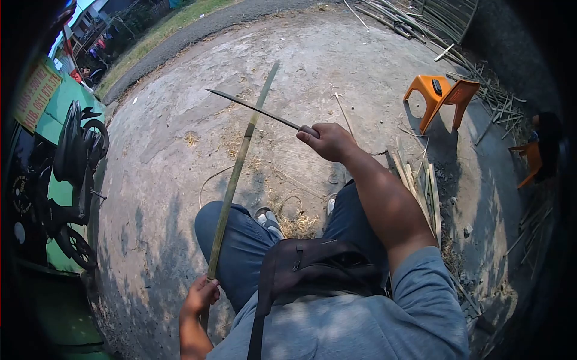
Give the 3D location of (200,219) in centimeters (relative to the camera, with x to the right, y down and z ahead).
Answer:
(-23.4, 9.3, 43.8)

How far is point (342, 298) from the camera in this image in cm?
27.9

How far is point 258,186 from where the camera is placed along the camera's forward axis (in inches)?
34.35

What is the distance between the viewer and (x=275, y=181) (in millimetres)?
880

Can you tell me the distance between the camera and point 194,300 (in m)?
0.326

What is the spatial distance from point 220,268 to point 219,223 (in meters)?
0.117

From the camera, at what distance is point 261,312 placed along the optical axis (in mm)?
211

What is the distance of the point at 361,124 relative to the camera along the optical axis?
0.899 m

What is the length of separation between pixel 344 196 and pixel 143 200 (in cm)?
116.2

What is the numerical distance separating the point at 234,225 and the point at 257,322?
26.8 centimetres

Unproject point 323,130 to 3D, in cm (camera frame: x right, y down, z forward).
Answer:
(7.4, -11.6, 38.8)

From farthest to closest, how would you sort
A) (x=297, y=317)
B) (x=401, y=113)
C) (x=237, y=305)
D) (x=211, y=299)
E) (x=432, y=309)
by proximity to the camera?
(x=401, y=113) → (x=237, y=305) → (x=211, y=299) → (x=297, y=317) → (x=432, y=309)

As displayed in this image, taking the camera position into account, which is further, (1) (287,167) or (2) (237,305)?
(1) (287,167)

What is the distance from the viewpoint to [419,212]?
27.7 centimetres

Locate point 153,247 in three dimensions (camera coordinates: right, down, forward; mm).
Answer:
(-791, 375, 816)

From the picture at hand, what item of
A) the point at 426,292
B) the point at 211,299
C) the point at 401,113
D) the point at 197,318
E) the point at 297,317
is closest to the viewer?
the point at 426,292

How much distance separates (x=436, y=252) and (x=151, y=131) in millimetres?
1667

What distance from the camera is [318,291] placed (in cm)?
29.5

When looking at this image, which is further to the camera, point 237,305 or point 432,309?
point 237,305

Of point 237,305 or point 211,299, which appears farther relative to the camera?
point 237,305

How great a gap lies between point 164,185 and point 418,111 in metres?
1.600

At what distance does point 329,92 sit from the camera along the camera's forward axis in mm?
993

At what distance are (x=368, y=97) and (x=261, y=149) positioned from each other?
27.94 inches
